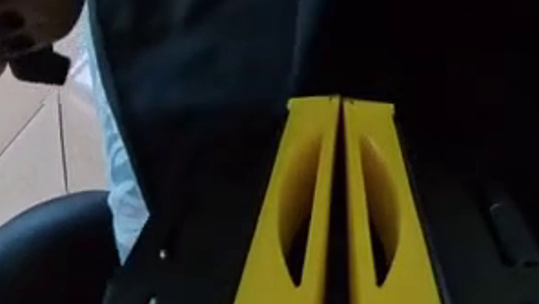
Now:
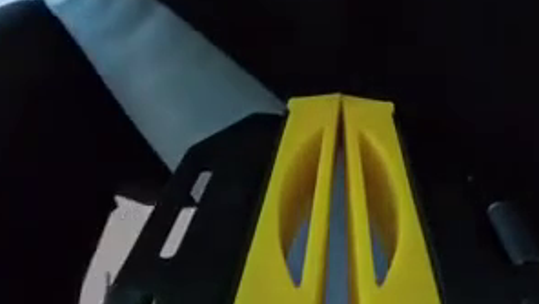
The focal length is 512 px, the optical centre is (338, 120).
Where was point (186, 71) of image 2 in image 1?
out of view
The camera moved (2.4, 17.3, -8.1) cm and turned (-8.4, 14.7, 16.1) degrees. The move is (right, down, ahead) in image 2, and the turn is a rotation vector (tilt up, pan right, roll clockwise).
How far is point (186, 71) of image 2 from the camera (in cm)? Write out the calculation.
Same point in image 1: out of view, so can't triangulate
Estimated depth ~ 33.8 cm
